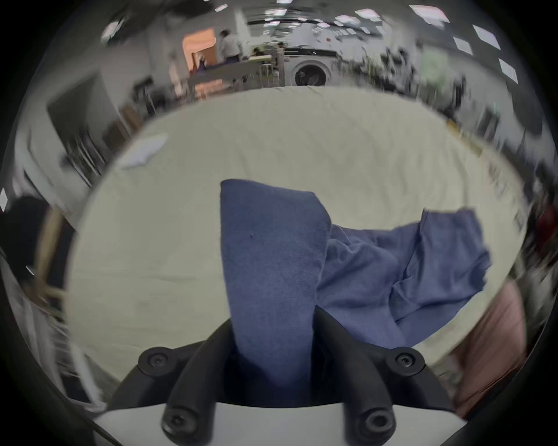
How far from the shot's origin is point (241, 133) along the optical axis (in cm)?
41.9

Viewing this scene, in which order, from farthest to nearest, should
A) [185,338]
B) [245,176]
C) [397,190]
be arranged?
[245,176], [397,190], [185,338]

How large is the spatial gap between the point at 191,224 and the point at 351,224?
26.3 cm

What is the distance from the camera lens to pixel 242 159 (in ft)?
1.121

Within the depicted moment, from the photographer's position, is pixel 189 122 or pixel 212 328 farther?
pixel 189 122

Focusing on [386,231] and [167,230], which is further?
[167,230]

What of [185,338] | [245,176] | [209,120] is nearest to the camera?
[185,338]

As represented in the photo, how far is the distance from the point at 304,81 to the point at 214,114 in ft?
4.667

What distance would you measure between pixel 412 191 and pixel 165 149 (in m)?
0.752

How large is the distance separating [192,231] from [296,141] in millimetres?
292

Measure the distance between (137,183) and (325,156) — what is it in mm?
575

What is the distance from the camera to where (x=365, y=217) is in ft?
0.733

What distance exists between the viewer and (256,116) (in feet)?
1.563

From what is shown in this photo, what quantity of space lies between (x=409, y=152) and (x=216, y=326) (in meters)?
0.504

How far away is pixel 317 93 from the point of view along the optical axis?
563 mm

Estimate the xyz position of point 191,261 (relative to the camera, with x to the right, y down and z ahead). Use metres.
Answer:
(-0.137, 0.059, 0.228)

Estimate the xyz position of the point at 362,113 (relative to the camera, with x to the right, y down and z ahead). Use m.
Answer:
(0.265, -0.351, 0.408)

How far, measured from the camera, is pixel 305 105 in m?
0.484

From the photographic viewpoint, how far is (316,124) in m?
0.387

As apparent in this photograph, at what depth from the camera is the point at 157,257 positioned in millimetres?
243

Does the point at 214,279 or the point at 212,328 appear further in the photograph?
the point at 214,279

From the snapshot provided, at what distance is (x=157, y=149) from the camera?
1.676 ft

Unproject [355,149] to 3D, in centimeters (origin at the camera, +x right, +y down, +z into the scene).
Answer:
(16.5, -16.0, 30.9)
